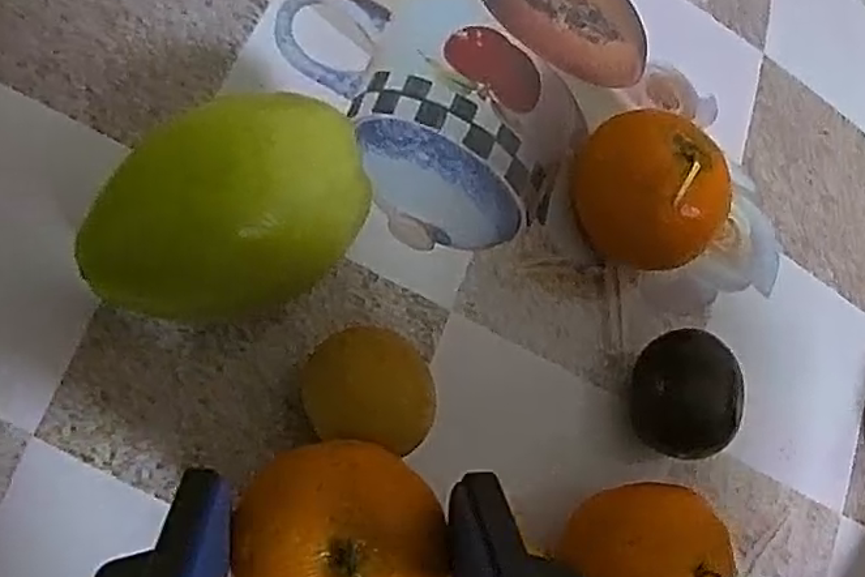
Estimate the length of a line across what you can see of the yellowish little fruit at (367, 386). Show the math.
Actual size ≈ 2.6 cm
Edge pixels: (299, 371), (436, 401)
Apparent size = √((436 − 299)² + (401 − 371)²) = 140 px
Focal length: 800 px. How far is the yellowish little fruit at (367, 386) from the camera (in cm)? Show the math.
Depth = focal length × actual size ÷ apparent size = 800 × 2.6 ÷ 140 = 14.9 cm
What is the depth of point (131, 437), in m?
0.150
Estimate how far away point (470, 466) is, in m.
0.166
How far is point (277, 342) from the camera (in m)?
0.162
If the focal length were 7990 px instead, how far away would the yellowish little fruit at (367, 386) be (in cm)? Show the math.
Depth = focal length × actual size ÷ apparent size = 7990 × 2.6 ÷ 140 = 148.4 cm
